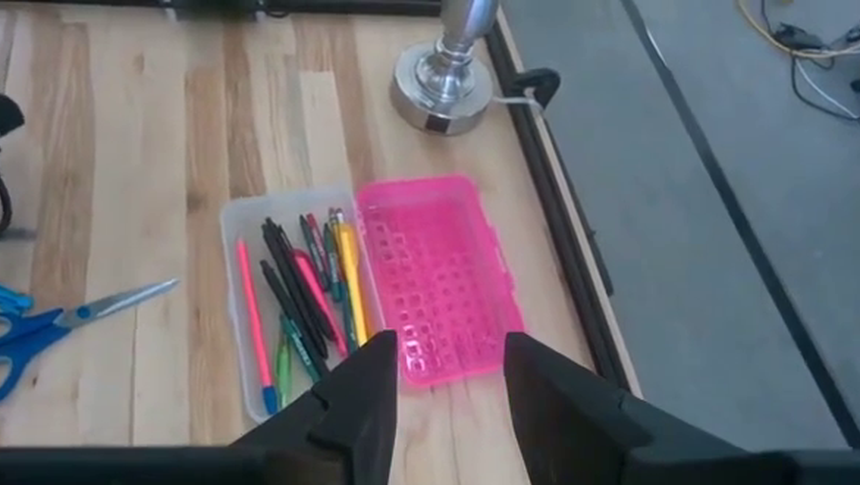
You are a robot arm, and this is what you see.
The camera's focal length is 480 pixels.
Which side border of the image, right or left, has more space between it and the scissors @ (35,331)?
right

If an object at the centre and the scissors @ (35,331) were listed from right to left, would the scissors @ (35,331) be listed after or before the centre object?
after

If objects in the photo were listed from top to bottom, which of the pink pen @ (300,254) or the scissors @ (35,331) would come earlier?
the pink pen

Measuring distance in pixels from the image's bottom edge, which of the pink pen @ (300,254) or the scissors @ (35,331) is closer?
the scissors

If the arm jogs its gripper a bit to the left in the camera image, does that move it toward or away from the pink pen @ (300,254)?
toward

